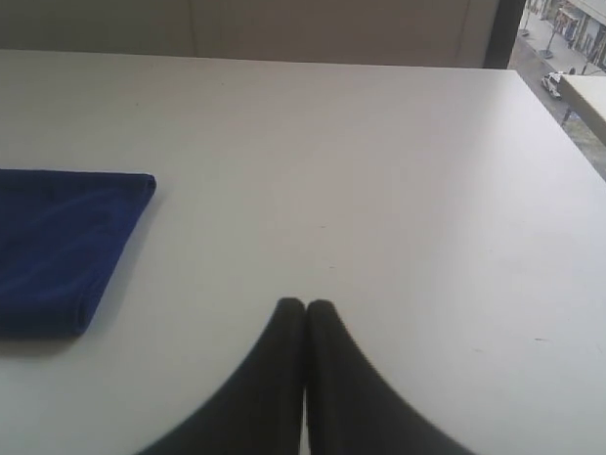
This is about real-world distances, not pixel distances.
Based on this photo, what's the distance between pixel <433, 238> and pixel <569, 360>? Roughly 127 mm
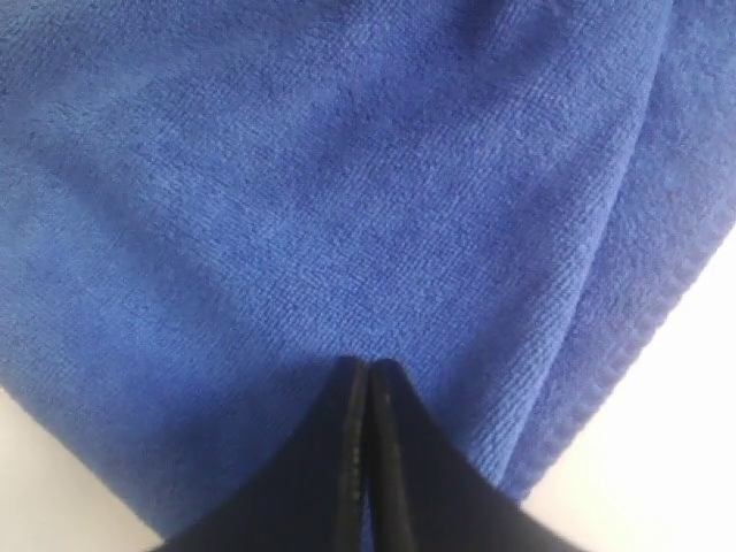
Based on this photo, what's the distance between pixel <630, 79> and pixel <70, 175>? Roughly 132 mm
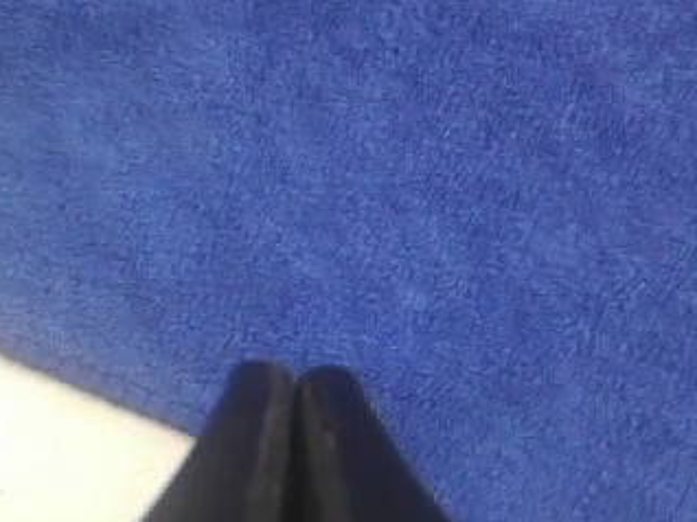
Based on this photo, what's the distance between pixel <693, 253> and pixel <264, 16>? Roughly 101 mm
